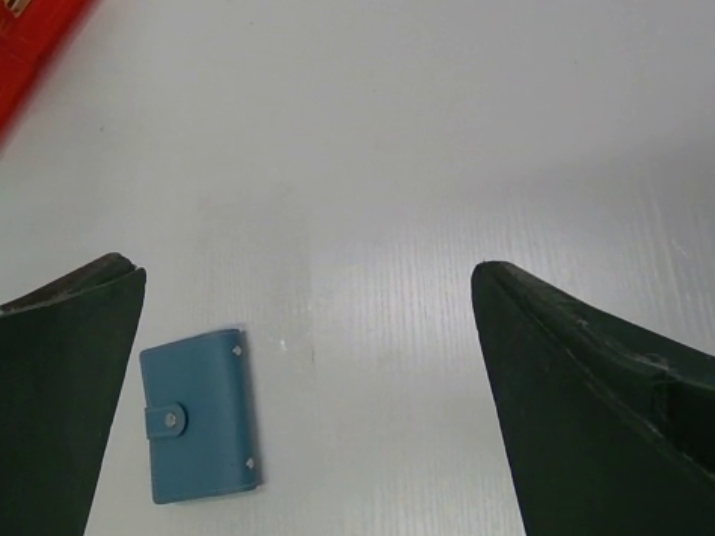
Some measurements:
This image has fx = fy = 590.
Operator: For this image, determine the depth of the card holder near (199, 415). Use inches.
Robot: 16 inches.
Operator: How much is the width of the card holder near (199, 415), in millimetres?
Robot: 80 millimetres.
